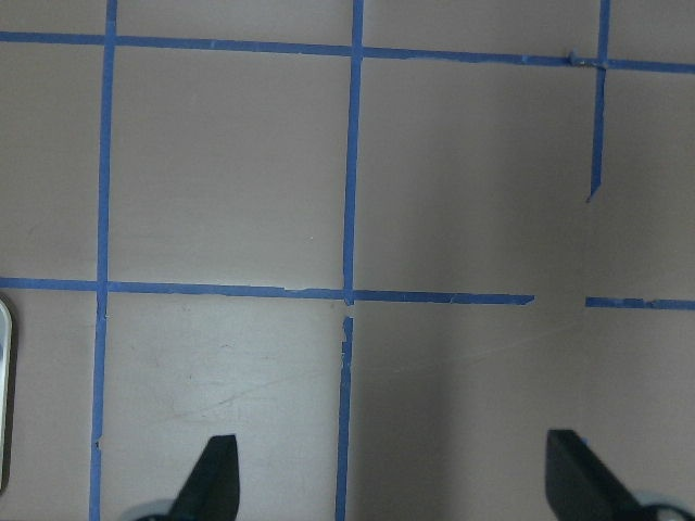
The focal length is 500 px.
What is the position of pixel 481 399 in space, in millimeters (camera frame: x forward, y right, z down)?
(505, 131, 138)

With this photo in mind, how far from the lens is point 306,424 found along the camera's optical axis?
0.50 metres

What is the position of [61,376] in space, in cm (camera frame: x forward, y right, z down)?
(49.2, -28.3, 11.1)

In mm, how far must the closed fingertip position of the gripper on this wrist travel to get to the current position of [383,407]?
353

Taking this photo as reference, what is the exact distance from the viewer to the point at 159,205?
493mm

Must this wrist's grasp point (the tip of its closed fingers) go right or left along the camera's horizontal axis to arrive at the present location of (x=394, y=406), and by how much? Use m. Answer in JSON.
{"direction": "right", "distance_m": 0.032}

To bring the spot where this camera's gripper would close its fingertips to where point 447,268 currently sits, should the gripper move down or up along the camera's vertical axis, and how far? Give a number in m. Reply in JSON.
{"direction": "up", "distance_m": 0.051}

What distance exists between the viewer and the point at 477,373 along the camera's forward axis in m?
0.50

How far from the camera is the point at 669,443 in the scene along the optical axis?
20.14 inches

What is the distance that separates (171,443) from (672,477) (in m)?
0.51

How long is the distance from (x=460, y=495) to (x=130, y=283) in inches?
15.34

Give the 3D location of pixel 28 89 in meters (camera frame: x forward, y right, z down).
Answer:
(0.488, -0.313, -0.168)

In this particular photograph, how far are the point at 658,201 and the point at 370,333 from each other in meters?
0.32

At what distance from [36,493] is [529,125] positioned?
0.61 meters

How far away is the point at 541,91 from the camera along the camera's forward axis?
0.50m

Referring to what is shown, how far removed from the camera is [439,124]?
50.0 cm

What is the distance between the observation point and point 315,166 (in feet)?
1.63

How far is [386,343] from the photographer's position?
0.50 meters

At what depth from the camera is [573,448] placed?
0.431 ft

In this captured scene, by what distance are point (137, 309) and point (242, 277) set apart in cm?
10.7

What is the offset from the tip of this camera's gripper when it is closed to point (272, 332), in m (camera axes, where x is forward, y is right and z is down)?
(0.338, -0.090, 0.012)

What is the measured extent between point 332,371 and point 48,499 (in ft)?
1.01
